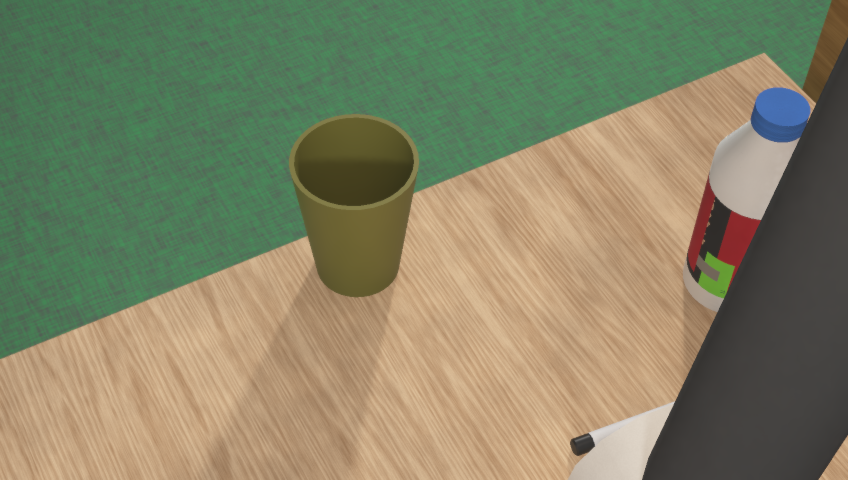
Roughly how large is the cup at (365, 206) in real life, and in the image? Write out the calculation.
Actual size ≈ 11.3 cm
Opposite edges: (341, 115), (387, 286)
Size in pixels = √((387 - 341)² + (286 - 115)²) = 177 px
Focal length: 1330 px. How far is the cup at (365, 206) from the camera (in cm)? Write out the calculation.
Distance from the camera = focal length × actual size / size in pixels = 1330 × 11.3 / 177 = 84.9 cm
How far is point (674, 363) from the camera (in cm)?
80.8
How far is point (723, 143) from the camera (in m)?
0.768
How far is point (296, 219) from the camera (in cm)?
196.3
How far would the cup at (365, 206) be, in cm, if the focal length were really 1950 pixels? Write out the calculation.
Distance from the camera = focal length × actual size / size in pixels = 1950 × 11.3 / 177 = 124.5 cm
